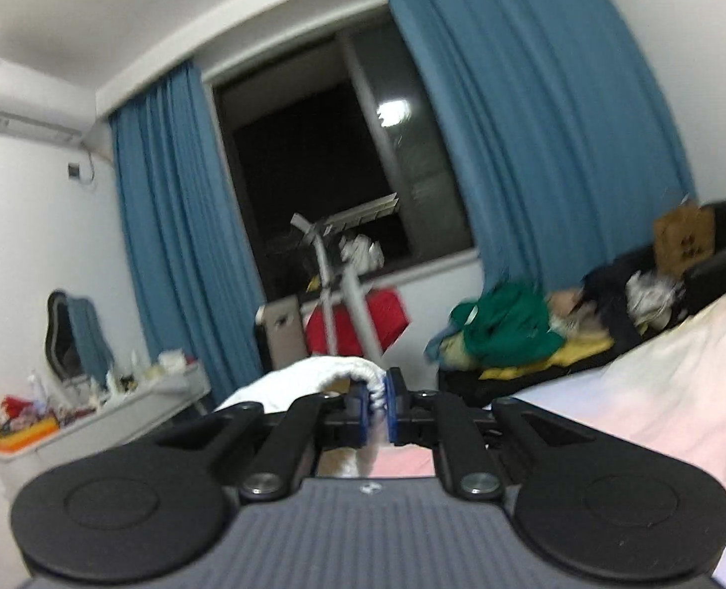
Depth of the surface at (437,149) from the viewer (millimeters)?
About 1818 mm
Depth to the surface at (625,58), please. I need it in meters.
About 1.231 m
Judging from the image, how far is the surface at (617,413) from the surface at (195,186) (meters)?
About 2.257 m
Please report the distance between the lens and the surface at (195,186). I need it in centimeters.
About 201.7 cm
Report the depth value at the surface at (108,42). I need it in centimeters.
About 157.7 cm
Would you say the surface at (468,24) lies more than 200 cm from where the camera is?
No
